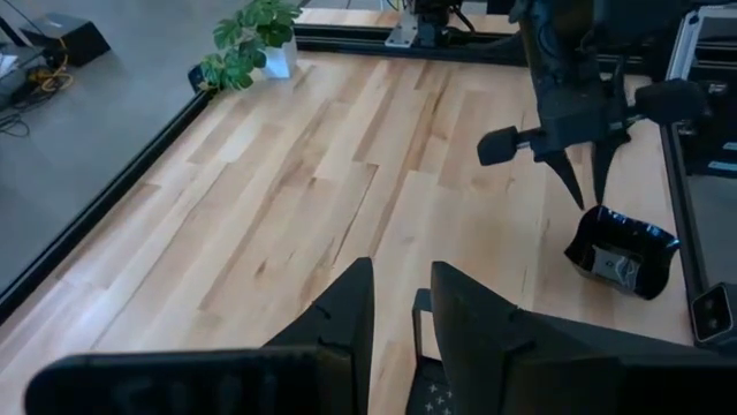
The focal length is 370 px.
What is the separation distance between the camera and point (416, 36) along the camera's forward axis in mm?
697

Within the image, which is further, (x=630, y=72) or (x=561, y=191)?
(x=630, y=72)

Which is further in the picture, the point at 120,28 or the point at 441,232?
the point at 120,28

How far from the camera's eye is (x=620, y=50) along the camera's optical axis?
2.001 feet

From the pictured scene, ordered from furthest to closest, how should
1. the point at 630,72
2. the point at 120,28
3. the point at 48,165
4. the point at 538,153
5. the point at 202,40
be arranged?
the point at 120,28
the point at 202,40
the point at 48,165
the point at 630,72
the point at 538,153

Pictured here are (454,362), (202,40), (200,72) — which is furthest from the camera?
(202,40)

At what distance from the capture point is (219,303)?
1.401ft

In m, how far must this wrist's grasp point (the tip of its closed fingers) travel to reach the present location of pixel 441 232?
0.350

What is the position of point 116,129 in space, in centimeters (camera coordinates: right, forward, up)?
(-154.8, 224.3, 49.2)

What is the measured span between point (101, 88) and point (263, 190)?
2.793m

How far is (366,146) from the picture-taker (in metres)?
0.562

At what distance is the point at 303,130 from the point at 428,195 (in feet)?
0.799

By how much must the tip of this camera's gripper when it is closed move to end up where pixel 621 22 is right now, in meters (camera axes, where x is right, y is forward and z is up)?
(0.169, 0.156, 0.154)

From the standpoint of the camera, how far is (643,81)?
1.899 ft

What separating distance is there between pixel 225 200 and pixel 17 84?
322.1 centimetres

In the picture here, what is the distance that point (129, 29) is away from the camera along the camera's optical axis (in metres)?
3.090

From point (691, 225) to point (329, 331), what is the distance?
0.507 metres

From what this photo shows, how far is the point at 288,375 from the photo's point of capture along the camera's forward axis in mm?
36

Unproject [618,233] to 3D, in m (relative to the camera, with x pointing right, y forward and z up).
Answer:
(0.266, 0.398, -0.024)

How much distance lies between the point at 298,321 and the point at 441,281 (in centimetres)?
3.8

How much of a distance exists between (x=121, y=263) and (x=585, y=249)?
559mm

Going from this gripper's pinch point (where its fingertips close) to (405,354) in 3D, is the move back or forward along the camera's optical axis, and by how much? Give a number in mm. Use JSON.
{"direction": "forward", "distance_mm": 258}

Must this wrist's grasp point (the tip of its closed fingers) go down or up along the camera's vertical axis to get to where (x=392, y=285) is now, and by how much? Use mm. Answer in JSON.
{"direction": "down", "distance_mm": 64}

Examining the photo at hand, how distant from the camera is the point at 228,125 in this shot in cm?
63.9

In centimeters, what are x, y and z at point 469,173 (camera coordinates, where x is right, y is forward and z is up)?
(13.2, 50.5, 5.0)

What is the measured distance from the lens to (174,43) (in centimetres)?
284.9

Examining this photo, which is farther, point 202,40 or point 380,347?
point 202,40
